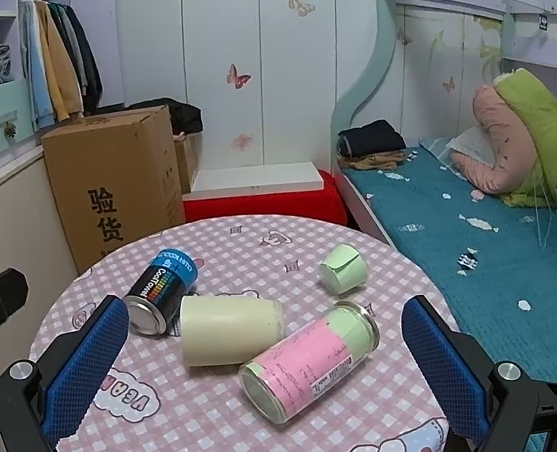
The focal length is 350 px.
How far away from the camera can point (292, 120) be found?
71.63 inches

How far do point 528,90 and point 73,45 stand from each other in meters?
2.141

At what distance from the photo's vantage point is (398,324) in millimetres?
407

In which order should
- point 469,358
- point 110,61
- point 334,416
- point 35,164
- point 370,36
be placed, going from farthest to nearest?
1. point 370,36
2. point 110,61
3. point 35,164
4. point 334,416
5. point 469,358

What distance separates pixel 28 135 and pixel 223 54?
1.042 meters

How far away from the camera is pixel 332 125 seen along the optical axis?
182.7 cm

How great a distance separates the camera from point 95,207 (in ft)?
3.845

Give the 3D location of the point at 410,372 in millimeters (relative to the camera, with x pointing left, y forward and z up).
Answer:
(-147, 339, -164)

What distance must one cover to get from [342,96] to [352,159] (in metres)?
0.386

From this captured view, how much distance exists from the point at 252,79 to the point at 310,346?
1.646 meters

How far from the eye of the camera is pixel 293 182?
1.669 m

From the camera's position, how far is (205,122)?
1771 millimetres

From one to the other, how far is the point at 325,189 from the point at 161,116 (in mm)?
827

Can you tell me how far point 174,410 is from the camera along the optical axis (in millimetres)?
310

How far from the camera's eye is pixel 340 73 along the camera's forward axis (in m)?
1.711

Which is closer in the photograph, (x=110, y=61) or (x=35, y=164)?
(x=35, y=164)

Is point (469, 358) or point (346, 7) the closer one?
point (469, 358)

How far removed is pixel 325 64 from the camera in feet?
5.525

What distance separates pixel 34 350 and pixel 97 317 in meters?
0.405

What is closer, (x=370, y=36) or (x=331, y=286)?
(x=331, y=286)

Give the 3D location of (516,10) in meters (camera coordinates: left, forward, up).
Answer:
(-1.497, 1.427, 1.279)

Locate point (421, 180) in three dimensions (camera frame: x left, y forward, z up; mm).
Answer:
(-690, 1549, 211)

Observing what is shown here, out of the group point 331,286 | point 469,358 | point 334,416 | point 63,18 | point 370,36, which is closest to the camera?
point 469,358
